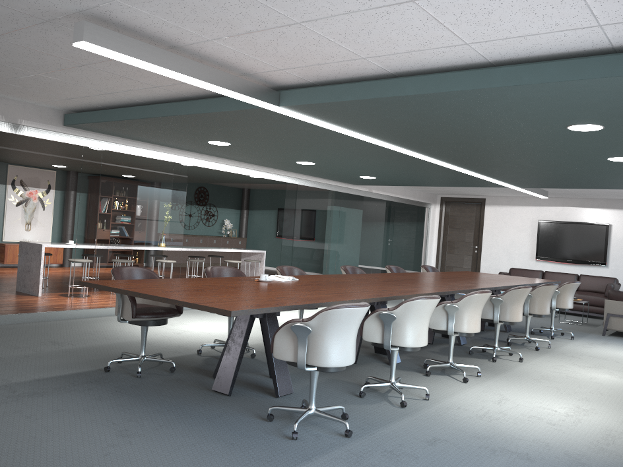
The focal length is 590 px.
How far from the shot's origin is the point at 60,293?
6189 mm

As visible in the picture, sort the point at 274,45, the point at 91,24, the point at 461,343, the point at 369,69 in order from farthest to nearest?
1. the point at 461,343
2. the point at 369,69
3. the point at 274,45
4. the point at 91,24

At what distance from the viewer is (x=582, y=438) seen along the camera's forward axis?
3.63 meters

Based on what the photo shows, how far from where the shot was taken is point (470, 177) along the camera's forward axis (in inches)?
311

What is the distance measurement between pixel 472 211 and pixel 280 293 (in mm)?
9807

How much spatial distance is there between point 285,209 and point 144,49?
234 inches

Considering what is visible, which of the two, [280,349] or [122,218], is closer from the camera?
[280,349]

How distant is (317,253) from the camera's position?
9.93 meters

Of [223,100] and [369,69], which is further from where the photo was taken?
[223,100]

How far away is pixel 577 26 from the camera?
2.75m

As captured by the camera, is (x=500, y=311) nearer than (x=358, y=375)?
No

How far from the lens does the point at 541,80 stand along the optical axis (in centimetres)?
318

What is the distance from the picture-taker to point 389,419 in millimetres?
3695

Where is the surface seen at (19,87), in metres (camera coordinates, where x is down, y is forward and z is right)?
(-1.26, 5.01, -2.52)

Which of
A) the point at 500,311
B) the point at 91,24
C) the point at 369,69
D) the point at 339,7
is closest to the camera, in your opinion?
the point at 339,7

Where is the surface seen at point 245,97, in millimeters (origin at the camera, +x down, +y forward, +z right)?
(-928, 3977, -452)

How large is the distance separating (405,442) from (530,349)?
3840 mm

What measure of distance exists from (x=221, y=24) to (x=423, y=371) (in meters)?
3.41

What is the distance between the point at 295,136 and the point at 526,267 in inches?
324

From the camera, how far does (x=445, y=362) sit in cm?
508

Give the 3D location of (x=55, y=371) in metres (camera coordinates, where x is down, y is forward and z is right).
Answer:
(0.99, 4.17, -1.84)

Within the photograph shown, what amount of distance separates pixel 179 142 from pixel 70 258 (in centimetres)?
174

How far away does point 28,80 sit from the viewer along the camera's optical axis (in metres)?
4.73
